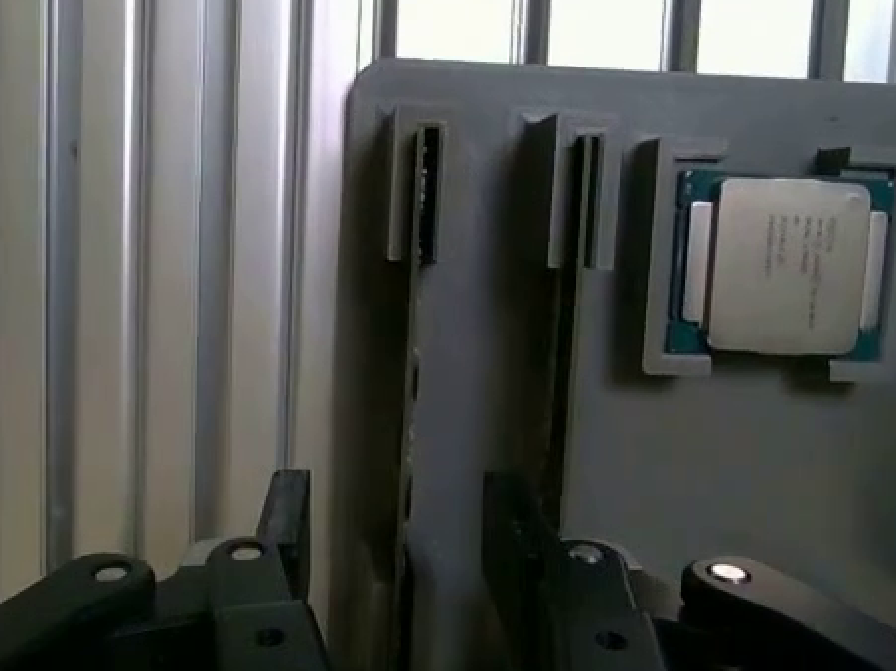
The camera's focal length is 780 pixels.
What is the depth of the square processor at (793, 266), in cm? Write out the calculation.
Physical size ≈ 5.0 cm
Opposite edges: (680, 261), (882, 271)
Apparent size = sqrt((882 - 680)^2 + (271 - 261)^2) = 202 px
Depth = focal length * physical size / apparent size = 780 * 5.0 / 202 = 19.3 cm
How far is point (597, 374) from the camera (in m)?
0.203
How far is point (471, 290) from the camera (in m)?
0.202
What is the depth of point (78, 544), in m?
0.212
